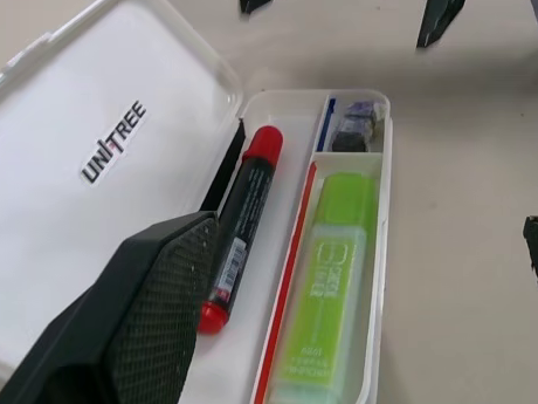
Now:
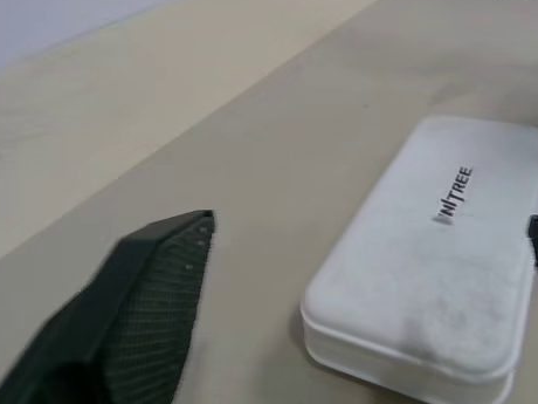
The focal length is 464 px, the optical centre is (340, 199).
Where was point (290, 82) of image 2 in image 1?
hidden
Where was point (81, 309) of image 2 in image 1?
on the gripper
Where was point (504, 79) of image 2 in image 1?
[326, 22]
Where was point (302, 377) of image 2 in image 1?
out of view
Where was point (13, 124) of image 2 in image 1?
out of view
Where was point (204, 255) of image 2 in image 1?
on the gripper
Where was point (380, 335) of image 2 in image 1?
hidden
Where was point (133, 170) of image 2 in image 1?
out of view
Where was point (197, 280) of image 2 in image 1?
on the gripper
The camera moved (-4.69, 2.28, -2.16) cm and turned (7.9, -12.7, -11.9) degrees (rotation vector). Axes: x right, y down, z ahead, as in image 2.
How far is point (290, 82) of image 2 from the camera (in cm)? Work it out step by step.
In image 1: hidden, so can't triangulate
Depth ≈ 42.1 cm
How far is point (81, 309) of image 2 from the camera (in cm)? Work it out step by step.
In image 1: it moves with the camera, so can't triangulate
Depth ≈ 6.2 cm
